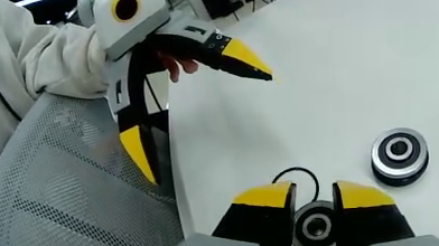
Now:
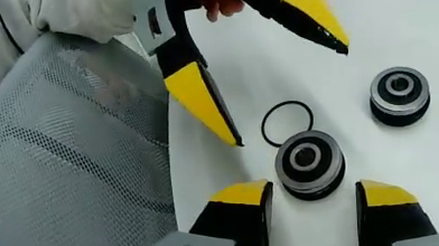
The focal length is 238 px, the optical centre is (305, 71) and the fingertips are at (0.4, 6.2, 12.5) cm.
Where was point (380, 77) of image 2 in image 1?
[379, 141]
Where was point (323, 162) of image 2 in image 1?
[333, 230]
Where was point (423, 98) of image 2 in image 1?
[422, 158]
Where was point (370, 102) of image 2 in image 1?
[371, 165]
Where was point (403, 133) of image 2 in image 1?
[406, 191]
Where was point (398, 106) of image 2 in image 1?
[399, 170]
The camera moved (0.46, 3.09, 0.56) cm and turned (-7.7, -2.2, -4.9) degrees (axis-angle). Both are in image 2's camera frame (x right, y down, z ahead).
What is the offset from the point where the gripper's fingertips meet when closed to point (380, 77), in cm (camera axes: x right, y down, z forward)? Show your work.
Same point in image 1: (379, 141)
Lens distortion: too large to triangulate
Depth by eye: about 16.7 cm
Right of the camera = (x - centre x) * depth / focal length = (380 - 305) * 16.7 / 238 = 5.3 cm
Down from the camera = (y - centre y) * depth / focal length = (77 - 71) * 16.7 / 238 = 0.4 cm
From the fingertips = (right, down, depth) - fingertips = (5.3, 0.4, 16.7) - (0.4, 6.2, 12.5) = (4.9, -5.8, 4.2) cm
Between the fingers? no
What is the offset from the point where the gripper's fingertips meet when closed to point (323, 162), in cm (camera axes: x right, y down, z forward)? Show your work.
Same point in image 1: (333, 230)
Lens distortion: too large to triangulate
Depth by eye: about 13.1 cm
Right of the camera: about 1.0 cm
Down from the camera: about 5.3 cm
From the fingertips = (right, down, depth) - fingertips = (1.0, 5.3, 13.1) - (0.4, 6.2, 12.5) = (0.6, -0.9, 0.6) cm
Between the fingers? maybe
